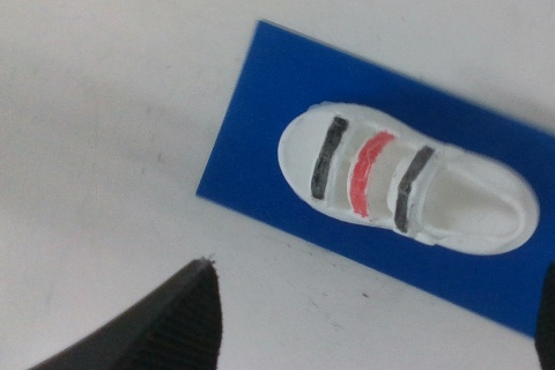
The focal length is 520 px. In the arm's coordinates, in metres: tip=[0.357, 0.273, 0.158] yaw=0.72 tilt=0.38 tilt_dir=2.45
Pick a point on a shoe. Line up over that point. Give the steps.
Shoe: pixel (401, 183)
Where the gripper would land: (380, 240)
Offset right in the image ≈ 0.010 m
Offset up in the image ≈ 0.028 m
Image right, in the arm's axes = (cos(yaw), sin(yaw)) = (cos(0.72), sin(0.72)) = (0.752, 0.659)
Image up, in the arm's axes = (-sin(yaw), cos(yaw)) = (-0.659, 0.752)
Move = offset right × image right + offset up × image up = 0.010 × (0.752, 0.659) + 0.028 × (-0.659, 0.752) = (-0.011, 0.028) m
New position = tip + move = (0.357, 0.273) + (-0.011, 0.028) = (0.346, 0.301) m
Length of the move = √((-0.011)² + 0.028²) = 0.030 m
Lined up already (within 0.02 m)? 0.030 ≥ 0.02, so no
